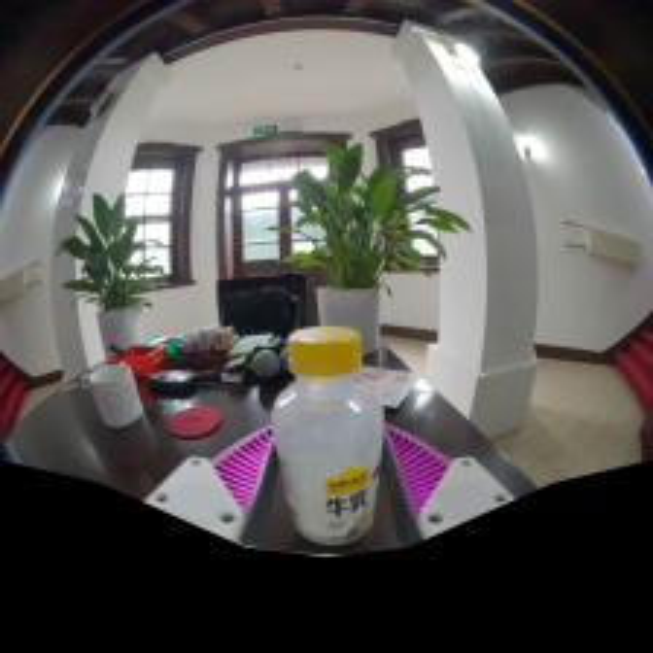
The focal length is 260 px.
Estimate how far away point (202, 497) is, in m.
0.07
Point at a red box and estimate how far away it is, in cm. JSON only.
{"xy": [144, 360], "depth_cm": 46.4}
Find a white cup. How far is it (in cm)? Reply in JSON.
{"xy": [115, 392], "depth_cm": 26.8}
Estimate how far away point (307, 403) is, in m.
0.12
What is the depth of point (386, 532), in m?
0.15
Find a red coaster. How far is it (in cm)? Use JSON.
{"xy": [199, 421], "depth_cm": 32.4}
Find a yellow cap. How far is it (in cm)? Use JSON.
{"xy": [316, 351], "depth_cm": 11.9}
